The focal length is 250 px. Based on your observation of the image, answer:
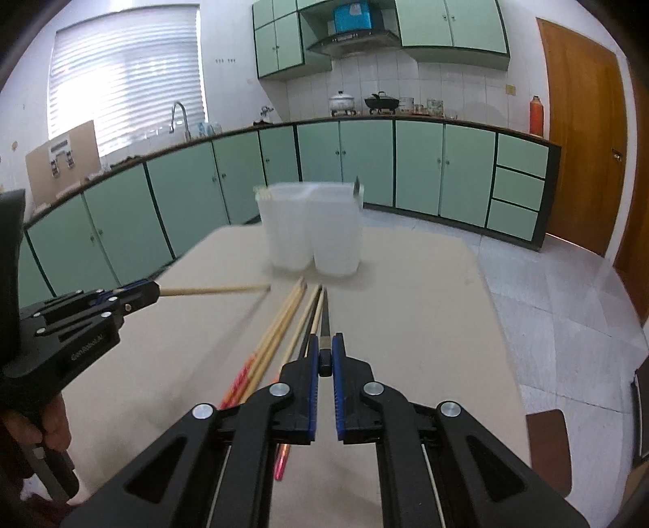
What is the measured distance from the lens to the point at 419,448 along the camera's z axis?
0.046 meters

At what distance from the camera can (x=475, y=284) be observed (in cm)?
32.5

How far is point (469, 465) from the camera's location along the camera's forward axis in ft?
0.125

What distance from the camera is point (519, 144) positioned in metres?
1.036

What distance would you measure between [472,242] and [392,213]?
0.695 m

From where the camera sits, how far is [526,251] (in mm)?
1322

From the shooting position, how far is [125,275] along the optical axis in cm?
118.9

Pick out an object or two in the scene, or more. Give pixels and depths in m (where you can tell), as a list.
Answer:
- white two-compartment holder (312, 226): 0.345 m
- black chopstick (325, 325)
- tiled floor (548, 309)

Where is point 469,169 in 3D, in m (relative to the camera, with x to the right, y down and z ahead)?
(0.977, -0.720, 1.357)

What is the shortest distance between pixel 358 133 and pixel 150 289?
6.398 feet

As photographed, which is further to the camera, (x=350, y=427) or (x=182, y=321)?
(x=182, y=321)

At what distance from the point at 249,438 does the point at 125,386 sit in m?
0.299

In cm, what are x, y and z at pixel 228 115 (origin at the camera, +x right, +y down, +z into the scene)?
(-92.5, -154.1, 190.5)

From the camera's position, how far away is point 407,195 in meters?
1.763

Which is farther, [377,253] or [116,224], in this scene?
[116,224]

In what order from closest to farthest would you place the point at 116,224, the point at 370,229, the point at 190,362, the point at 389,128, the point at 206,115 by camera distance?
the point at 190,362, the point at 370,229, the point at 116,224, the point at 389,128, the point at 206,115

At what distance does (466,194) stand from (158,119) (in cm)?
245.3

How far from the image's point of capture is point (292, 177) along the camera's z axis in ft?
7.188
